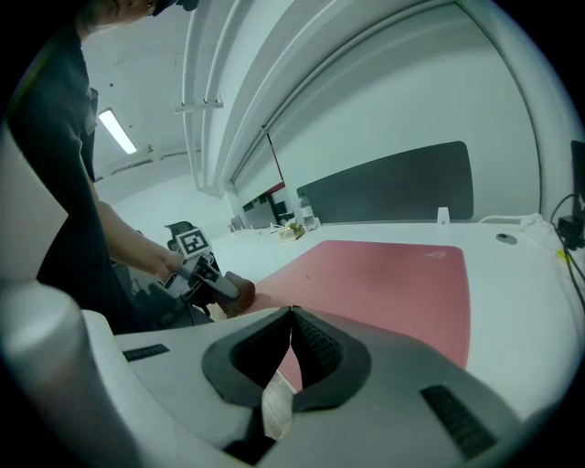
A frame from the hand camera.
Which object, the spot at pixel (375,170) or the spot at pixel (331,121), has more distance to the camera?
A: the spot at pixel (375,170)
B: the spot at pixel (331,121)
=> B
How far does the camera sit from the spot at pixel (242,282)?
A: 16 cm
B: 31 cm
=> B
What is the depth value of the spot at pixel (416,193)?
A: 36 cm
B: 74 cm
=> A
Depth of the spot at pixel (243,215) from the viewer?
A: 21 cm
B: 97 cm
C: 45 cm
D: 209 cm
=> D
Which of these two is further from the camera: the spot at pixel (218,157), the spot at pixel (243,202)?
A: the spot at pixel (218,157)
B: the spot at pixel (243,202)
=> B
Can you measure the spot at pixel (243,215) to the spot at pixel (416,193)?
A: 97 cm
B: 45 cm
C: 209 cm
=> C
